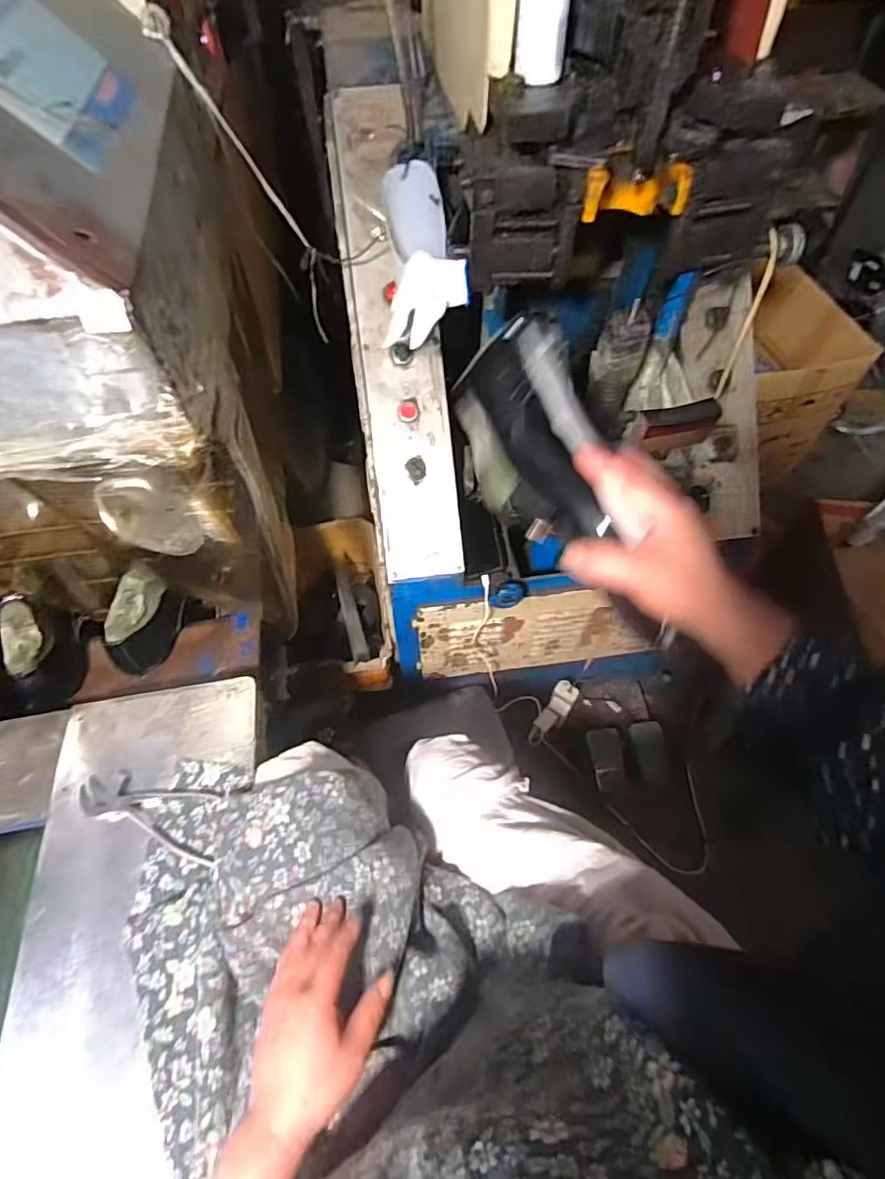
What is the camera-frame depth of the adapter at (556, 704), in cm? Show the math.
Edge pixels: (572, 683), (540, 736)
Physical size across the line of sight ≈ 14.0 cm
Size in the image = √((572 - 540)² + (736 - 683)²) = 62 px
Focal length ≈ 570 px
Depth = focal length × physical size / size in the image = 570 × 14.0 / 62 = 128.7 cm
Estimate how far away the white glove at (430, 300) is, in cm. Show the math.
Edge pixels: (419, 250), (419, 348)
Physical size across the line of sight ≈ 12.6 cm
Size in the image = 348 - 250 = 98 px
Depth = focal length × physical size / size in the image = 570 × 12.6 / 98 = 73.3 cm
